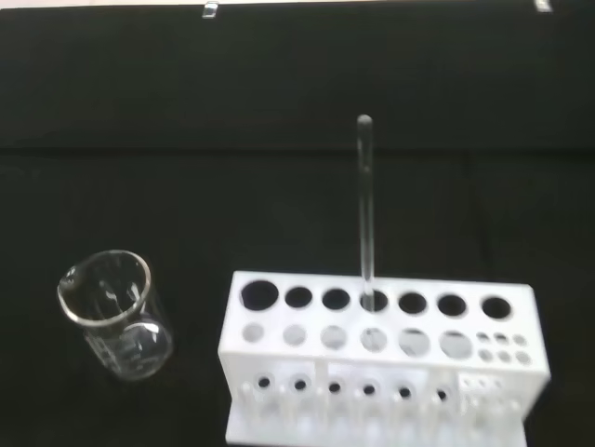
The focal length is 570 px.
Determine whether the rod at pixel <366, 199> is located at a distance greater than 20 inches from the camera. Return JSON.
Answer:
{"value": false}
Which has the larger depth value, the rack at pixel <380, 359> or the spot at pixel <138, 189>? Return JSON.
Answer:
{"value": "spot at pixel <138, 189>"}
Where along the depth axis is the spot at pixel <541, 156>, counting from the camera? I need it in inches. Return JSON.
Answer:
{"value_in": 25.6}
Depth of the spot at pixel <100, 106> minus depth of the spot at pixel <75, 215>? I need it in inches. Return JSON.
Answer:
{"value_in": 5.0}
Okay, the spot at pixel <479, 54> versus the spot at pixel <323, 327>: which one's closer to the camera? Return JSON.
Answer:
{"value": "spot at pixel <323, 327>"}
What's the z-distance of the spot at pixel <337, 184> from the camera? I need it in inches. Return JSON.
Answer:
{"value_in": 25.0}
The rod at pixel <366, 199> from the rack at pixel <380, 359>, distance? I need it in inches. Return JSON.
Answer:
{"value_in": 4.6}
Straight-line distance, the spot at pixel <323, 327> to the spot at pixel <100, 106>? I need it in inches. Return JSON.
Answer:
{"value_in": 19.3}
